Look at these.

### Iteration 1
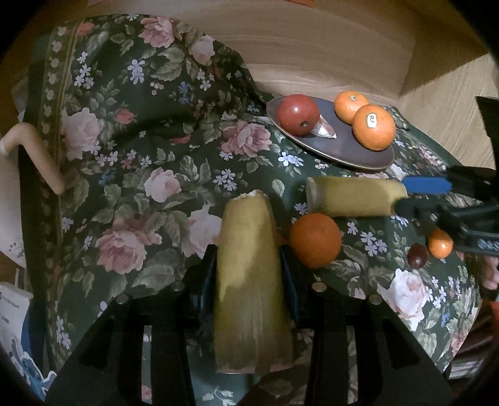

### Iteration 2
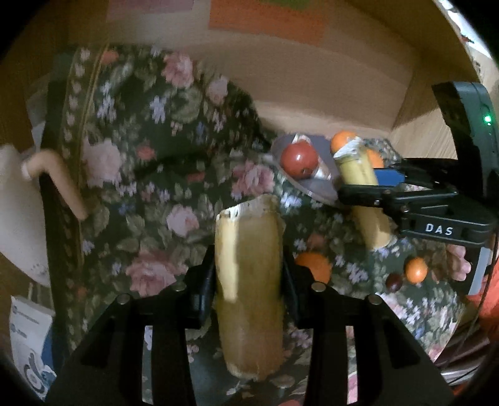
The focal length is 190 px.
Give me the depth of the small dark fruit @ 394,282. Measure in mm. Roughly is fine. I'd say 154 mm.
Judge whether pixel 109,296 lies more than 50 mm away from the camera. Yes
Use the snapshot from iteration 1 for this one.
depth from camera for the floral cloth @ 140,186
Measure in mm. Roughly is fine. About 158 mm.
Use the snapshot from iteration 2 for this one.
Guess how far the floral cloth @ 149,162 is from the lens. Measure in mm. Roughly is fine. That's 198 mm.
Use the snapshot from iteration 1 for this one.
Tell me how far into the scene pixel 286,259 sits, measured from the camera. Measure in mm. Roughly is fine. 95 mm, roughly.
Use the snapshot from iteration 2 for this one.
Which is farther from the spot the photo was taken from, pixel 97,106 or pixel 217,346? Looks like pixel 97,106.
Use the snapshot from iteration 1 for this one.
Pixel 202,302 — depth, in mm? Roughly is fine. 68 mm, roughly.
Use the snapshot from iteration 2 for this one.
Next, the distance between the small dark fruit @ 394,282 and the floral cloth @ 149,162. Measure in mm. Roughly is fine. About 309 mm apart.
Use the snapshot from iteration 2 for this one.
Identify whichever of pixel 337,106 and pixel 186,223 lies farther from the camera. Pixel 337,106 is further.
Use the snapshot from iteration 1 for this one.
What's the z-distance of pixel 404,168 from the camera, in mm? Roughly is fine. It's roughly 220 mm from the lens.
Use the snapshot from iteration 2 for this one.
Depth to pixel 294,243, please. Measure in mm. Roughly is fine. Approximately 196 mm.
